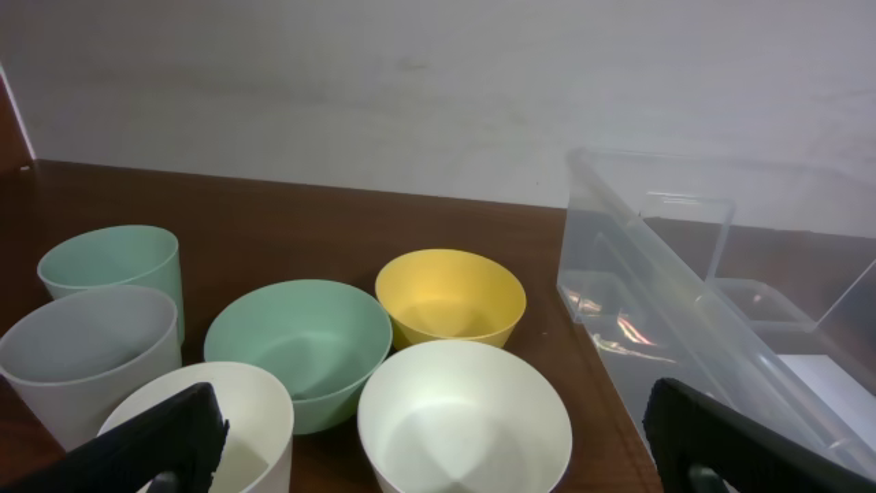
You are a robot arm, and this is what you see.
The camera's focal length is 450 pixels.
> Would turning the camera right reduce the error in centring the green cup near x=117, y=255?
A. no
B. yes
A. no
> Right or left: which direction should I push the green cup to widen its gap from the photo's centre line?
A. left
B. right
A. left
